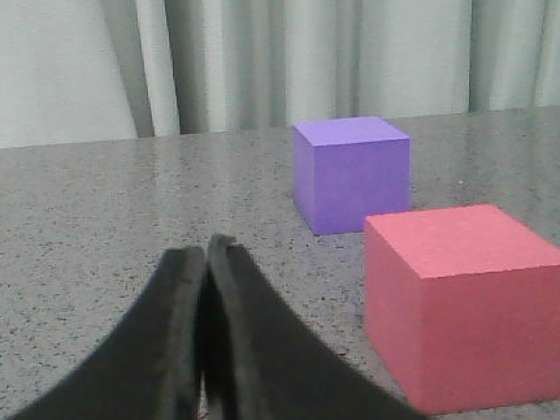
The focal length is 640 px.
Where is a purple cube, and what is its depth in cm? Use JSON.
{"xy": [350, 161], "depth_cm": 39.4}
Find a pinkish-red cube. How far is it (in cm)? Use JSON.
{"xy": [470, 295], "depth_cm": 23.5}
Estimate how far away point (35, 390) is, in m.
0.275
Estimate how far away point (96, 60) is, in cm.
64.5
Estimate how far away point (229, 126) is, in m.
0.678
